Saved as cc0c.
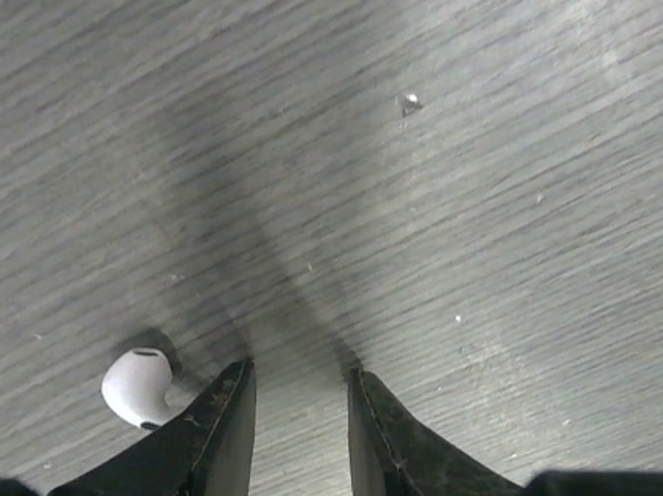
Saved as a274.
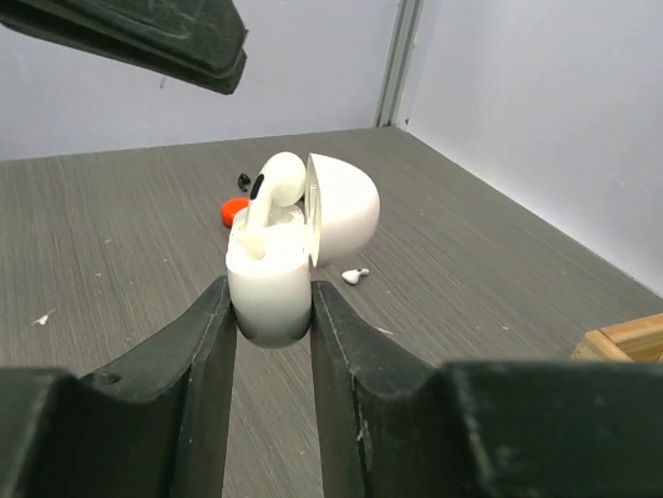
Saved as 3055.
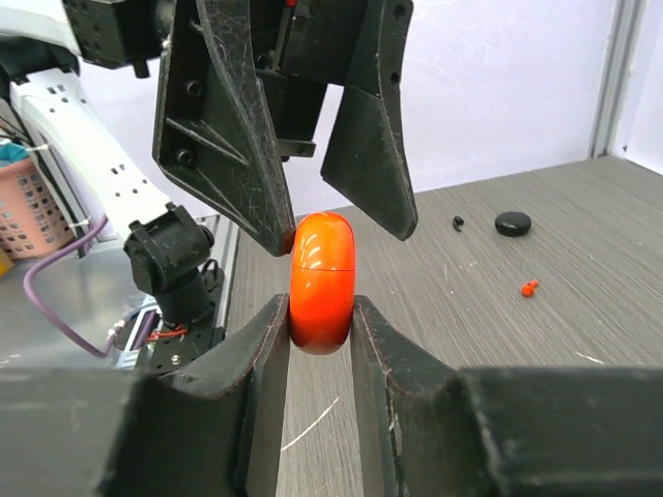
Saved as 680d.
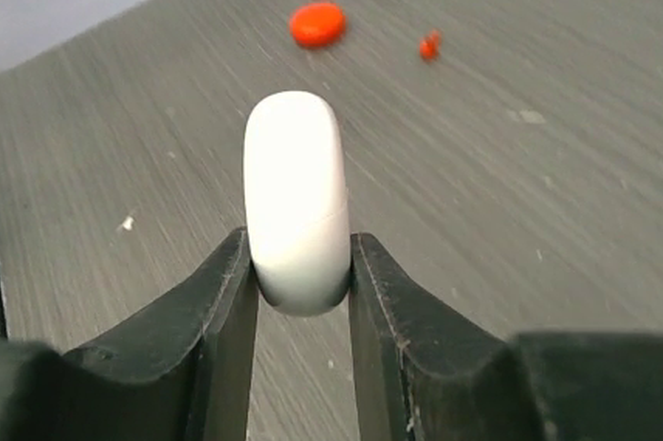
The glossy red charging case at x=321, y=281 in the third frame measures 0.8 in across.
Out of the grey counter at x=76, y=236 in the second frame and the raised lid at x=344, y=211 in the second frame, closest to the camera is the raised lid.
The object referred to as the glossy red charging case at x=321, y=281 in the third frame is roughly 1.8 in long.
